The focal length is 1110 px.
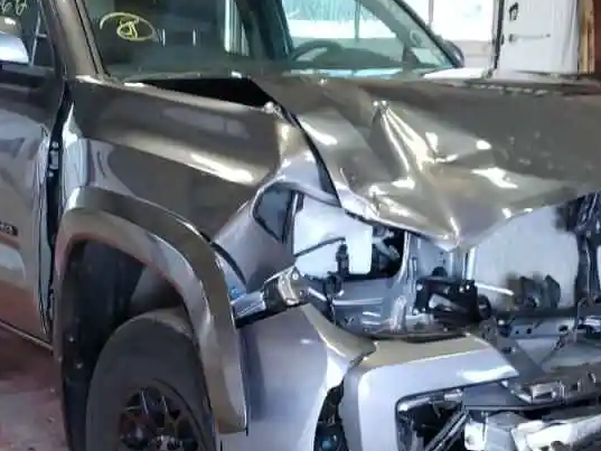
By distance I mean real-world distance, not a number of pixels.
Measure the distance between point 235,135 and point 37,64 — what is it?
3.52 ft

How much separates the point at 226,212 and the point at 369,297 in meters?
0.36

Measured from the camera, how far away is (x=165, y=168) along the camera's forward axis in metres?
2.59

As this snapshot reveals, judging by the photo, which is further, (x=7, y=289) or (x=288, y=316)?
(x=7, y=289)

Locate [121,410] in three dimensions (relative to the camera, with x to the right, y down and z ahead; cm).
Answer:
(-46, 47, 278)

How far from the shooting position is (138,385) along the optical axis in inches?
106

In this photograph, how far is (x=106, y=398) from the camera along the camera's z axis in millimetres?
2818

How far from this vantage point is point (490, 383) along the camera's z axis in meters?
2.29

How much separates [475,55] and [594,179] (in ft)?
48.6

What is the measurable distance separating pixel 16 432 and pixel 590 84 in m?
2.35

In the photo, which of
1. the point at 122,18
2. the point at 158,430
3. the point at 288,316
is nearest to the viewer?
the point at 288,316

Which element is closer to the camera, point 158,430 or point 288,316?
point 288,316

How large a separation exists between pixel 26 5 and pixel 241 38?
0.68 meters

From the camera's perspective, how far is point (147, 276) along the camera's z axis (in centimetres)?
280

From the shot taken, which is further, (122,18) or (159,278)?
(122,18)

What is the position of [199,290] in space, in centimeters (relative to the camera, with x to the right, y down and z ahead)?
(-22, 14, 239)

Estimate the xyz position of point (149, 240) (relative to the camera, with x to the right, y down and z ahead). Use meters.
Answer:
(-0.35, 0.03, 2.55)

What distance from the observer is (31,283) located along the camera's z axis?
3.23 m

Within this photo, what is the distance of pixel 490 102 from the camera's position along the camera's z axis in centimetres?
269

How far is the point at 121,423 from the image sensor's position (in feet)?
9.19

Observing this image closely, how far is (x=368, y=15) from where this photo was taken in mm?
4189

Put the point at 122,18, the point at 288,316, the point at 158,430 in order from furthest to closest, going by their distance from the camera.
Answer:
the point at 122,18
the point at 158,430
the point at 288,316

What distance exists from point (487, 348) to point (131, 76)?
4.58 feet
